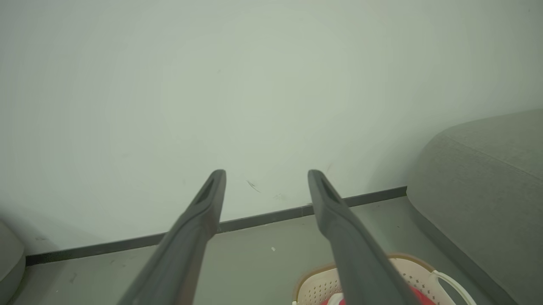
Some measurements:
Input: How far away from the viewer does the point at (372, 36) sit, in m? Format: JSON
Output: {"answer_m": 0.507}
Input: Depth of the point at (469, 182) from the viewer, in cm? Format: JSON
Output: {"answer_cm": 41.4}
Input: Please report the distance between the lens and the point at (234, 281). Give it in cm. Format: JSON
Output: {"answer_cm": 56.1}
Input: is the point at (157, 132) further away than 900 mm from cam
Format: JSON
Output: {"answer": false}
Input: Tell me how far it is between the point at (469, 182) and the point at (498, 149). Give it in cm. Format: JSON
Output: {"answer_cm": 8.4}
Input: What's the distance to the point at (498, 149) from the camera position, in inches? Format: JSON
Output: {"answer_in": 15.2}
